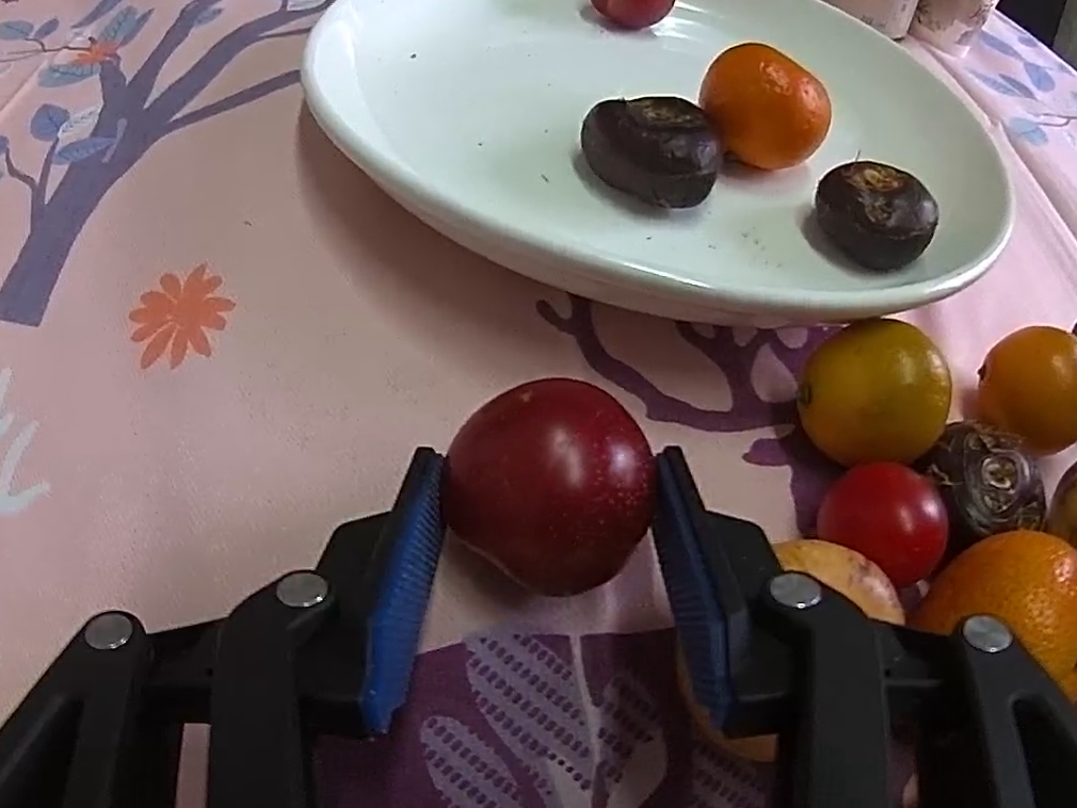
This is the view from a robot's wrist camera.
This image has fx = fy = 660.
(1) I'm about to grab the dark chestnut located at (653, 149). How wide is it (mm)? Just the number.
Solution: 42
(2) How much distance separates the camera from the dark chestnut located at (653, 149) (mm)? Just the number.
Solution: 183
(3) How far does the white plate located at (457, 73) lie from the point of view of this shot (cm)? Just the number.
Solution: 24.6
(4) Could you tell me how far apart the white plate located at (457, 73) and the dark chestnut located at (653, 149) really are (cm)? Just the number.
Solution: 10.2
